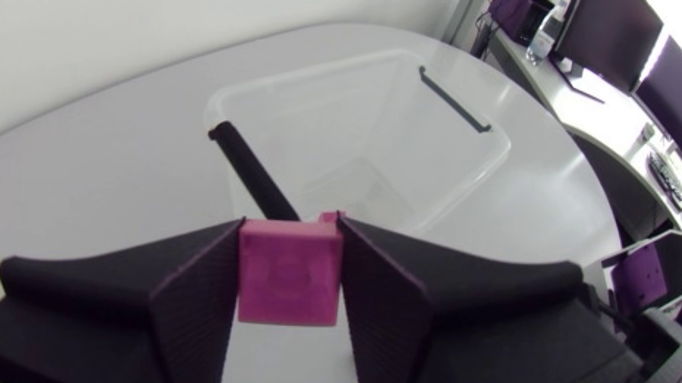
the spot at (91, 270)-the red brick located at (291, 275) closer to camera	the spot at (91, 270)
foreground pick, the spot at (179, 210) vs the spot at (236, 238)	the spot at (236, 238)
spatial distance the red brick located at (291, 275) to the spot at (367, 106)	13.9 inches
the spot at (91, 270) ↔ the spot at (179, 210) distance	14.2 inches
